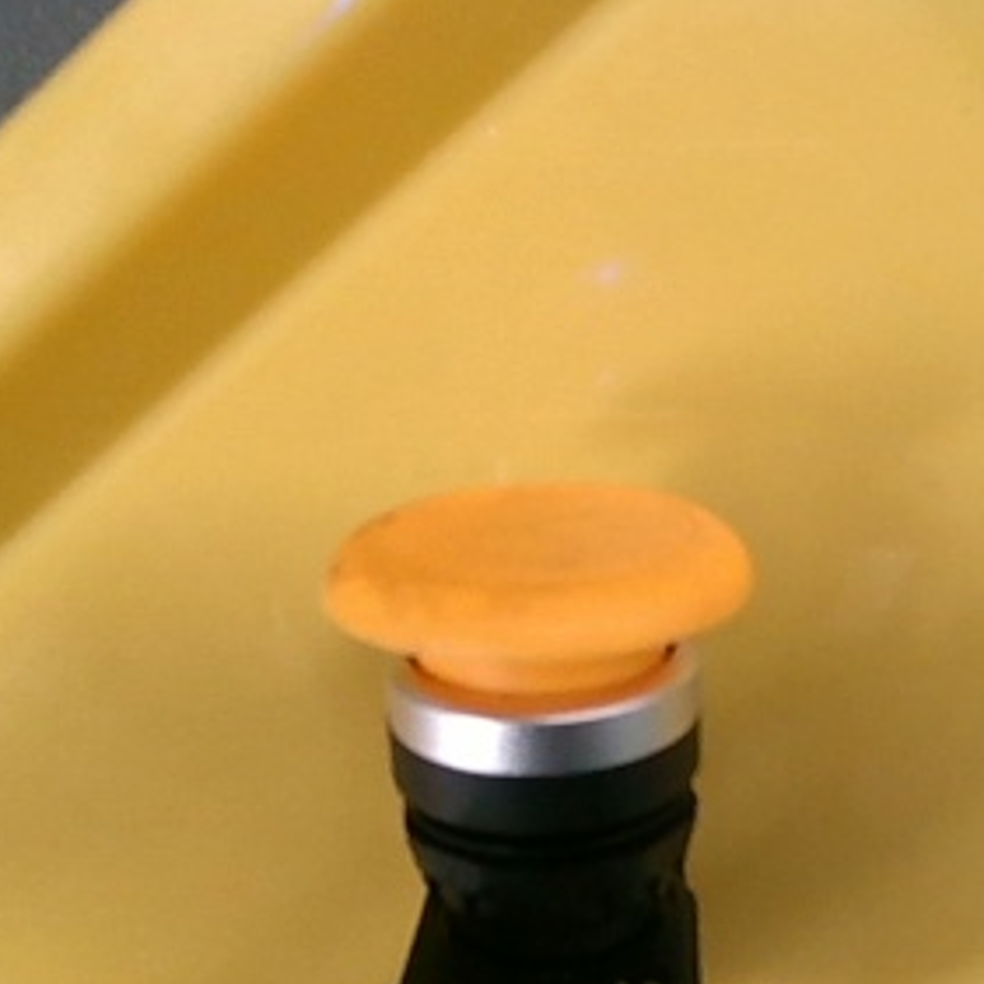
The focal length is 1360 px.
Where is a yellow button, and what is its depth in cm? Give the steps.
Pixel: (506, 590)
Edges: (327, 590), (747, 590)
Apparent size = 747 - 327 = 420 px
True size ≈ 3.5 cm
Depth = focal length · true size / apparent size = 1360 · 3.5 / 420 = 11.3 cm
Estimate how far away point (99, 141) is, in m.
0.118
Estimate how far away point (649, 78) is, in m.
0.148
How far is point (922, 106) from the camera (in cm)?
14.9
